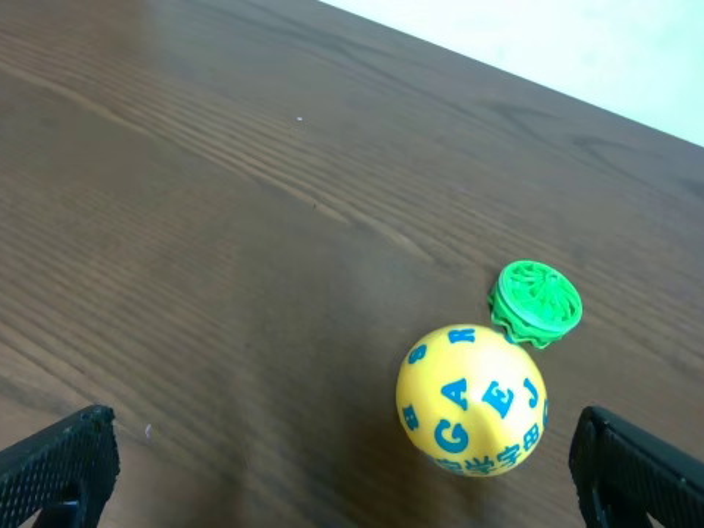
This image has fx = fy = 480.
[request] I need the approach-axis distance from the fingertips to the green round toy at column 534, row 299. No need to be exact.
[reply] Approx. 17 centimetres.
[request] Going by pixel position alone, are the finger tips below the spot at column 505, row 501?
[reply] No.
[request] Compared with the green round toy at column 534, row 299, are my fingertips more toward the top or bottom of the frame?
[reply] The fingertips are nearer the bottom of the frame than the green round toy at column 534, row 299.
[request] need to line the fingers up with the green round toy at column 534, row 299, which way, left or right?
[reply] Right, I think.
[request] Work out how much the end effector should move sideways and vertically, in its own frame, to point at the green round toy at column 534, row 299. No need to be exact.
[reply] Move the gripper 12 centimetres right and 7 centimetres down.
